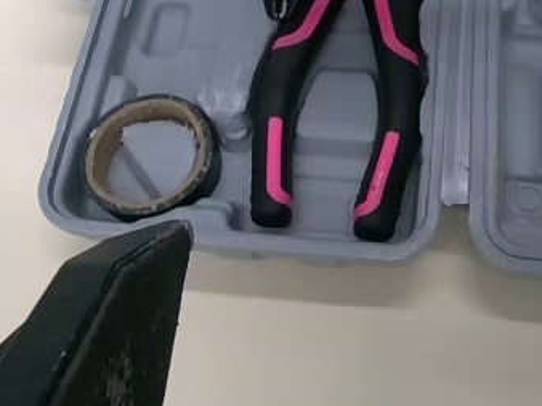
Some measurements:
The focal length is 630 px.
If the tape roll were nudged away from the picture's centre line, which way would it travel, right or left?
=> left
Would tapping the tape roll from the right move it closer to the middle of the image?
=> no
